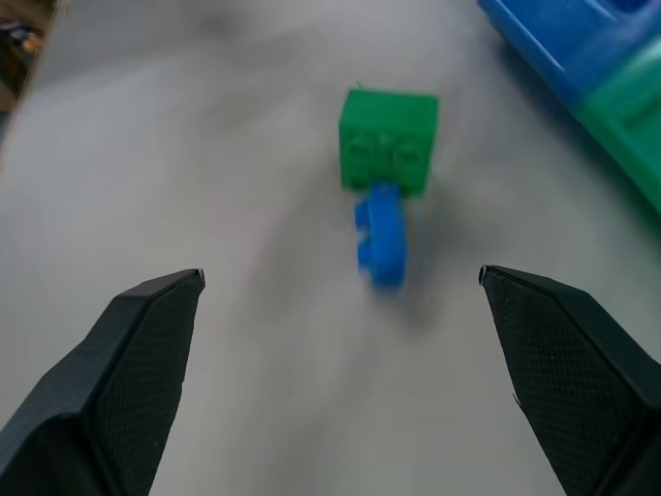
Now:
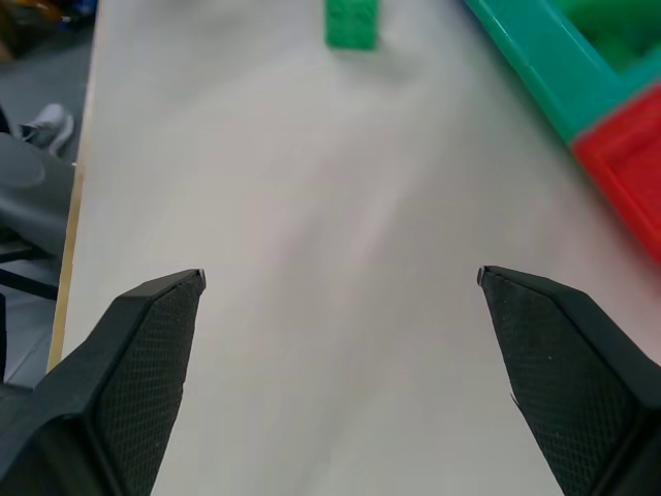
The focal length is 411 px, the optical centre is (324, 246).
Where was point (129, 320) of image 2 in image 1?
on the gripper
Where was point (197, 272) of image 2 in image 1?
on the gripper
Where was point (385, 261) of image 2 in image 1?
out of view
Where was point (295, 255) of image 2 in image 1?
out of view
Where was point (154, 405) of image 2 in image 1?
on the gripper
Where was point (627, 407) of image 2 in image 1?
on the gripper
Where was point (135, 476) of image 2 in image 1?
on the gripper
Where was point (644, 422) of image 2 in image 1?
on the gripper
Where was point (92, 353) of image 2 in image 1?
on the gripper
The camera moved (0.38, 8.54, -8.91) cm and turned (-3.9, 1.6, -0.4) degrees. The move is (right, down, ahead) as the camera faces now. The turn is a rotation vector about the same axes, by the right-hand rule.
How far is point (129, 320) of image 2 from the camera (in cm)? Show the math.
Match in image 1: it moves with the camera, so can't triangulate
Depth by eye: about 6.8 cm
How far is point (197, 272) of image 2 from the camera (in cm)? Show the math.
Match in image 1: it moves with the camera, so can't triangulate
Depth by eye: about 9.9 cm
